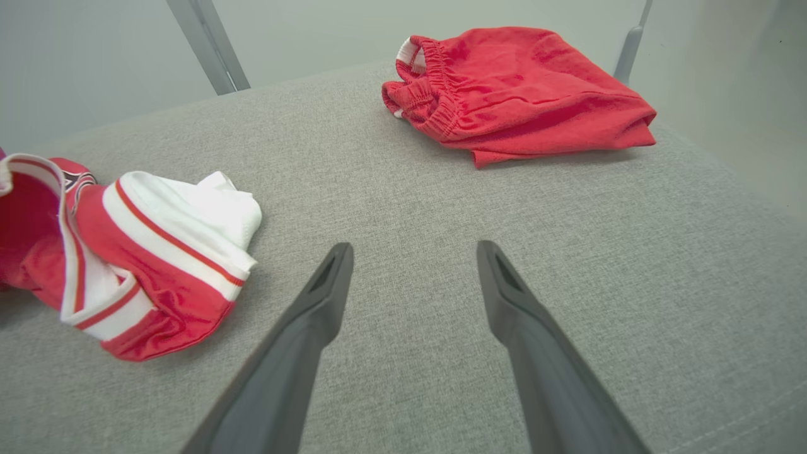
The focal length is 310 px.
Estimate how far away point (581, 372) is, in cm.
6.3
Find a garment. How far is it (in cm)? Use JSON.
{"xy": [502, 93], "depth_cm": 22.1}
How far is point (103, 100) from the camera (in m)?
0.591
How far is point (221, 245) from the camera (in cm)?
17.0
